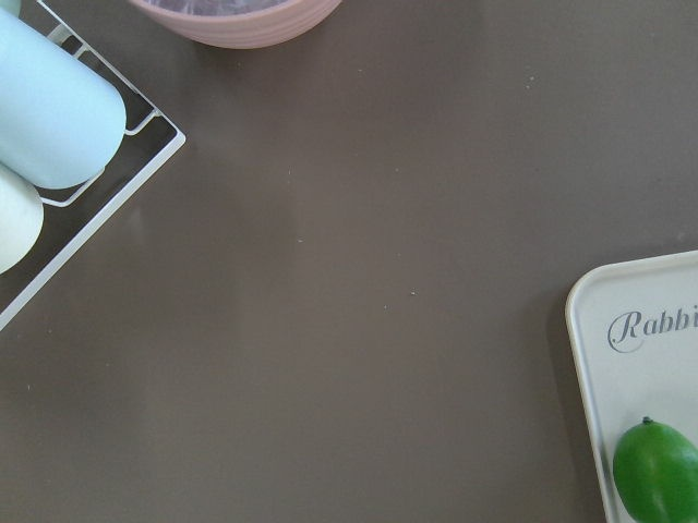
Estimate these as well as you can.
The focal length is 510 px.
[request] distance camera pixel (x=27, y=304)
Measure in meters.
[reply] 0.374
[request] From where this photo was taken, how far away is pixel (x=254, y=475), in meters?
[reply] 0.356
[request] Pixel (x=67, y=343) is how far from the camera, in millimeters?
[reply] 370
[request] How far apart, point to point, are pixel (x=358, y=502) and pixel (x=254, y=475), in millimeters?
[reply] 75
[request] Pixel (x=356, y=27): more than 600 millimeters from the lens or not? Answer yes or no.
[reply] No.
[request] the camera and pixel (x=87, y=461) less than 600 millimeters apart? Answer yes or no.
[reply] Yes.
